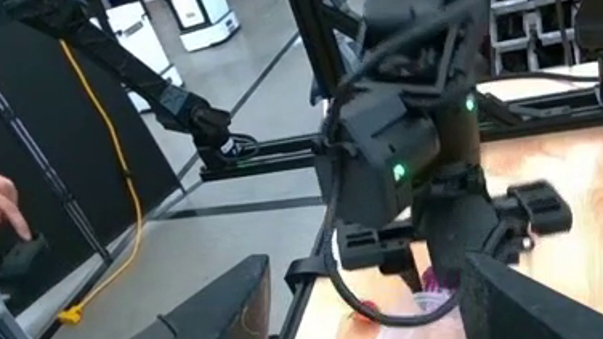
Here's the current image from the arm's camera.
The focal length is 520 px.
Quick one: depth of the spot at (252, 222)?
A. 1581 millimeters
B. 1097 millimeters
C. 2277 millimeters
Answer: C.
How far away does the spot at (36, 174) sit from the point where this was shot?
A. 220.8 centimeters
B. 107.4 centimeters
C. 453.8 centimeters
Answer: A.
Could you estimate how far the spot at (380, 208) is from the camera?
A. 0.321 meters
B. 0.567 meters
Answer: A.
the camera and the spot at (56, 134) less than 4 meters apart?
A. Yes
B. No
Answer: A.
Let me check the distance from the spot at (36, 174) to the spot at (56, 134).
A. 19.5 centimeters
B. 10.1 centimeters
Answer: A.
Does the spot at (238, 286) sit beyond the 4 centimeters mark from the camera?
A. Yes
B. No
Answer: A.
